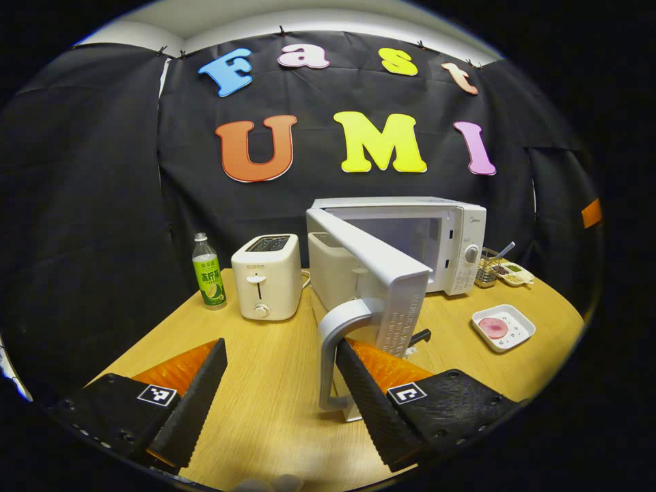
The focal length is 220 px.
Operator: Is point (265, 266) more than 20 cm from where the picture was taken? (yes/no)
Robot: yes
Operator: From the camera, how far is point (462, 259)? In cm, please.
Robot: ~42.7 cm
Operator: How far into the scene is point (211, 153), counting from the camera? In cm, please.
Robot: ~63.1 cm
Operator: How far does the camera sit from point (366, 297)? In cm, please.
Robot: ~14.5 cm
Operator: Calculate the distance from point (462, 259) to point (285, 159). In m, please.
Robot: ~0.645 m
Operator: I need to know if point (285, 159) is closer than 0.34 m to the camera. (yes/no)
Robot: no
